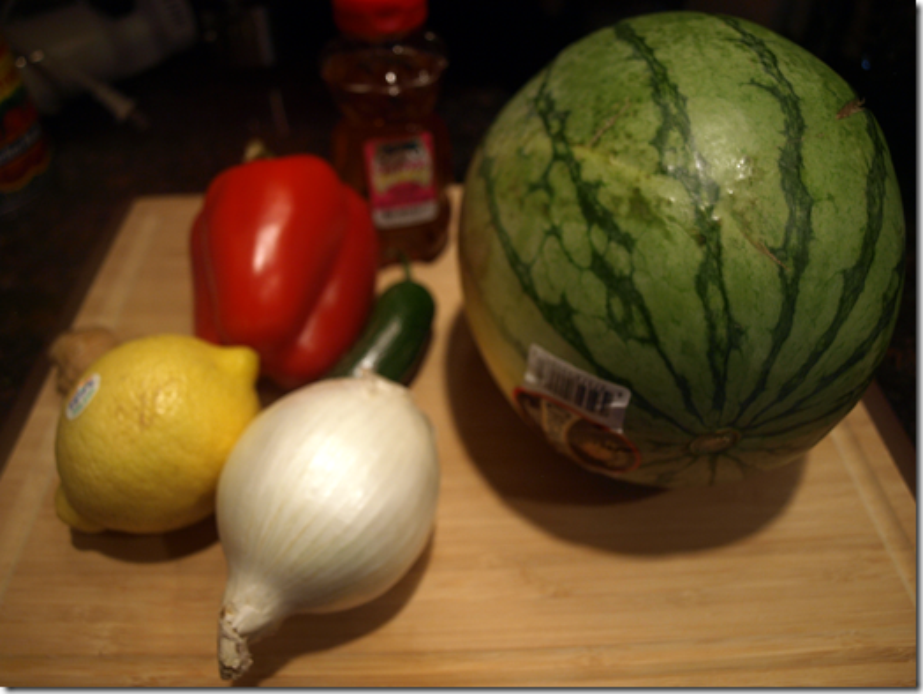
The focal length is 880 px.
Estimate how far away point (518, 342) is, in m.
0.335
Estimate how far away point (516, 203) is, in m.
0.327
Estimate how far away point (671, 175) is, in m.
0.296
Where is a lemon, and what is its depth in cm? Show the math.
Pixel: (152, 434)
Edge pixels: (67, 524), (231, 347)
Apparent size = sqrt((231 - 67)^2 + (524 - 347)^2) = 241 px
Physical size: about 9.4 cm
Distance = focal length * physical size / apparent size = 880 * 9.4 / 241 = 34.3 cm
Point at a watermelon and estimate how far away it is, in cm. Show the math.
Pixel: (684, 251)
Edge pixels: (673, 487), (691, 14)
Apparent size = sqrt((691 - 673)^2 + (487 - 14)^2) = 473 px
Physical size: about 16.5 cm
Distance = focal length * physical size / apparent size = 880 * 16.5 / 473 = 30.7 cm
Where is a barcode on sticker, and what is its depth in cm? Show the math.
Pixel: (576, 388)
Edge pixels: (527, 360), (624, 414)
Apparent size = sqrt((624 - 527)^2 + (414 - 360)^2) = 111 px
Physical size: about 4.1 cm
Distance = focal length * physical size / apparent size = 880 * 4.1 / 111 = 32.5 cm
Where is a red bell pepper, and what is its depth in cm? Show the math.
Pixel: (284, 265)
Edge pixels: (272, 159), (296, 386)
Apparent size = sqrt((296 - 272)^2 + (386 - 159)^2) = 228 px
Physical size: about 11.1 cm
Distance = focal length * physical size / apparent size = 880 * 11.1 / 228 = 42.8 cm
